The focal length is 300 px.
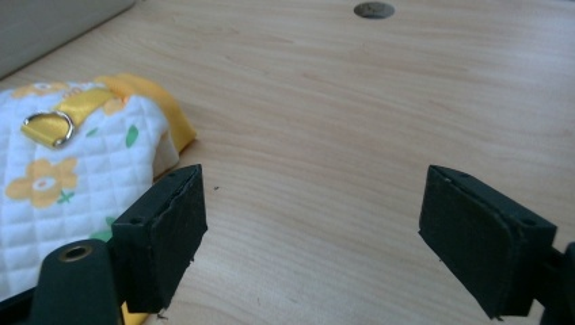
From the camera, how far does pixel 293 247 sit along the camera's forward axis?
17.3 centimetres

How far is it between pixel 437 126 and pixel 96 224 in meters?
0.232

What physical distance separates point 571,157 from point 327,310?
194 millimetres

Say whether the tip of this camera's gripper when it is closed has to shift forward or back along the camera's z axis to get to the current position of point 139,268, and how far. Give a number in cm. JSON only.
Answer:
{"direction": "back", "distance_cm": 4.8}

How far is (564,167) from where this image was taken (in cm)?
19.3

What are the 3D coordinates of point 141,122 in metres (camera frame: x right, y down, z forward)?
(-0.085, -0.023, 0.172)

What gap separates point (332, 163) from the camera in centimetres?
21.1

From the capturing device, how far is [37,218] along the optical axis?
0.138 metres

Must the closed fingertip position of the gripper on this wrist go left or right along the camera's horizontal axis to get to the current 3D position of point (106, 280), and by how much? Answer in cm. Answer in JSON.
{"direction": "left", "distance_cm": 4.2}

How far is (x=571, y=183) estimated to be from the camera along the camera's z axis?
0.607ft

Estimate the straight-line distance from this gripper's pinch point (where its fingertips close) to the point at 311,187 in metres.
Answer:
0.088

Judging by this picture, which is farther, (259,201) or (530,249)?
(259,201)

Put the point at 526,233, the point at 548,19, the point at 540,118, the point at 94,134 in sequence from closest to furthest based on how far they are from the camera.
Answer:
the point at 526,233, the point at 94,134, the point at 540,118, the point at 548,19

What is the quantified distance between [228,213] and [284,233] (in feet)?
0.130

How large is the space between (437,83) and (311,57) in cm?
12.2

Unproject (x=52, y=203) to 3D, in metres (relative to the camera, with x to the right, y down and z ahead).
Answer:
(-0.114, 0.020, 0.142)

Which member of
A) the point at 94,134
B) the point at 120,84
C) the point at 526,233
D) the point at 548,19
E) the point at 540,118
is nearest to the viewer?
the point at 526,233

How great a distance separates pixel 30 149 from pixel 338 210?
6.89 inches

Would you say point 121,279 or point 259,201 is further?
point 259,201

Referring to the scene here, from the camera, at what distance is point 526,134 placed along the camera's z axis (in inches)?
8.39

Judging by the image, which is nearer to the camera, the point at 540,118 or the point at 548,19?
the point at 540,118

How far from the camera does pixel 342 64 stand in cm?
29.0

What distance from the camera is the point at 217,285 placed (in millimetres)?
163

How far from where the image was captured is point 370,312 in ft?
0.486

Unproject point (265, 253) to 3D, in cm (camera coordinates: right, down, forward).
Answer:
(-1.3, 5.4, 17.2)

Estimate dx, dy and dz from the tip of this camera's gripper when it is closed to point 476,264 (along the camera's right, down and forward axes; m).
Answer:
(0.038, 0.019, -0.040)

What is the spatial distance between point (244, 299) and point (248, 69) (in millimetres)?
217
